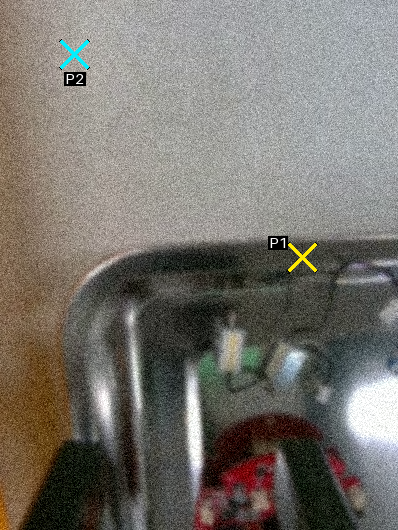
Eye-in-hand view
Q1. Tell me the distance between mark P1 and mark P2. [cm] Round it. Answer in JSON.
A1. {"value_cm": 12}

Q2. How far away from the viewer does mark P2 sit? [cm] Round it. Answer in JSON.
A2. {"value_cm": 16}

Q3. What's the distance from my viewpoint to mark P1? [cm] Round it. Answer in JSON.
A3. {"value_cm": 15}

